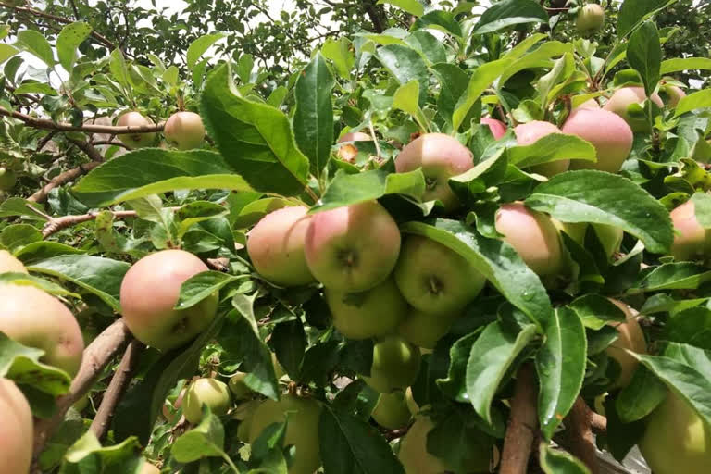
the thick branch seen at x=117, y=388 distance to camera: 51.6 centimeters
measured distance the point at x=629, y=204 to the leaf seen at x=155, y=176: 30.3 centimeters
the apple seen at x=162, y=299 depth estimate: 49.3 centimeters
